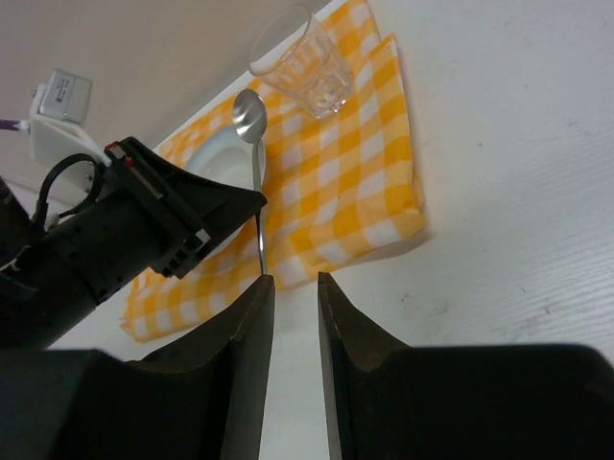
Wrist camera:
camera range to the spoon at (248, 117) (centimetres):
35.7
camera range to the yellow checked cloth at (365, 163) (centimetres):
33.4
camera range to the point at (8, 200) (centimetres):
18.7
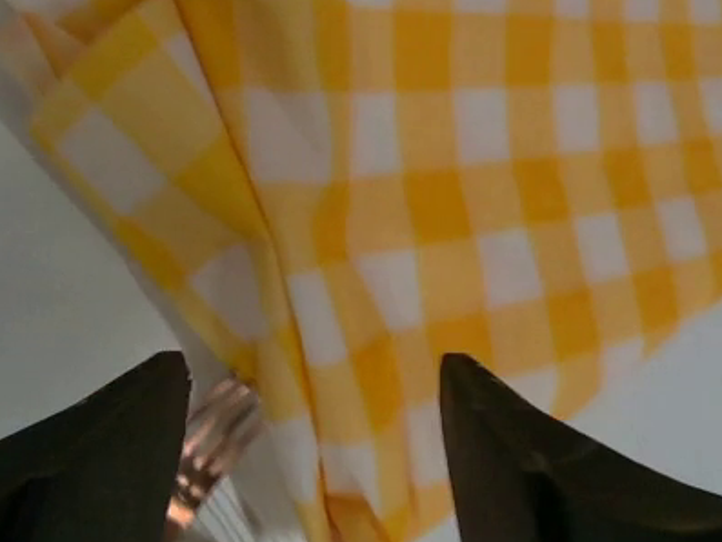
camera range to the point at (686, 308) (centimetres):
30.2
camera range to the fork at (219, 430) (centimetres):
22.3
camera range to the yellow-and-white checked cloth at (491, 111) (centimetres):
25.7
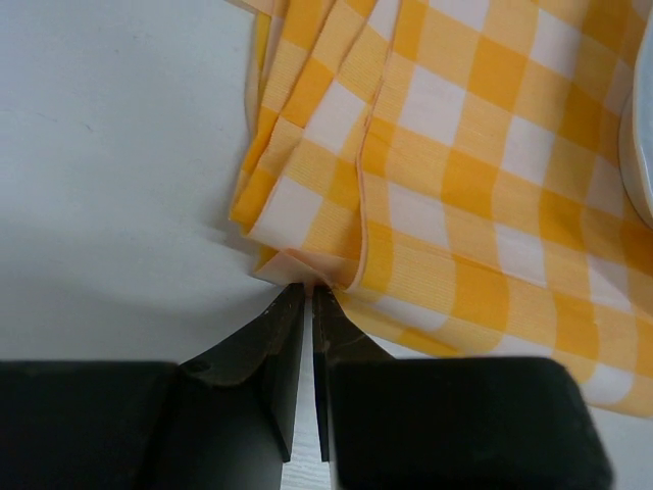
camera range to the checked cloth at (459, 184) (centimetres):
16.6
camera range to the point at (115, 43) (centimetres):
13.7
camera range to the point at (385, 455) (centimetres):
3.3
